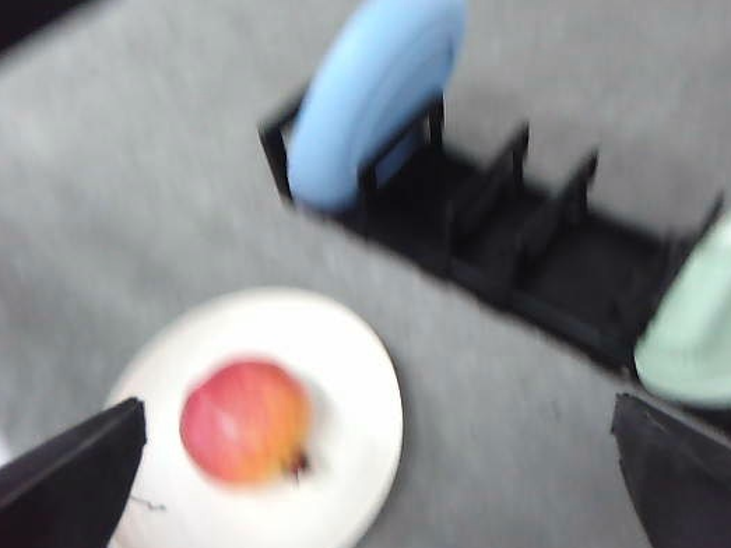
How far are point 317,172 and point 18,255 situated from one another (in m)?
0.320

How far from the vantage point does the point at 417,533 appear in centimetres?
37.8

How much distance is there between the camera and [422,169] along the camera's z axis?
0.554 meters

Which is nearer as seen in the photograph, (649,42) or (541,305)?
(541,305)

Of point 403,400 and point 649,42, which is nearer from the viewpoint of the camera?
point 403,400

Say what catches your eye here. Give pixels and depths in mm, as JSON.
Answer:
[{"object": "pomegranate", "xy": [245, 421], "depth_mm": 351}, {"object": "white plate", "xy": [347, 379], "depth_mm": 443}]

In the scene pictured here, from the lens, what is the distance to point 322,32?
2.480 feet

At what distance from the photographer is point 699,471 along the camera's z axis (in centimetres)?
9.0

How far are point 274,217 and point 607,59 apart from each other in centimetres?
37.4

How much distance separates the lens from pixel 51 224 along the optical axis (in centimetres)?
60.7

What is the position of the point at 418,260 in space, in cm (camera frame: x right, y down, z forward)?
(4.2, -1.0, 49.5)

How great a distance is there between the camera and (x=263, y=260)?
21.11 inches

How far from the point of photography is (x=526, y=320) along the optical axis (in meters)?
0.453

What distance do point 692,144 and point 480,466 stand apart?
1.140 ft

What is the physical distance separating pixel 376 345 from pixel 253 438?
0.402 feet

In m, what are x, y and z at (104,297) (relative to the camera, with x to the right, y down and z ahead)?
(-0.219, 0.019, 0.537)

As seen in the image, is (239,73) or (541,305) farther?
(239,73)

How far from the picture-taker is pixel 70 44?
2.707 feet
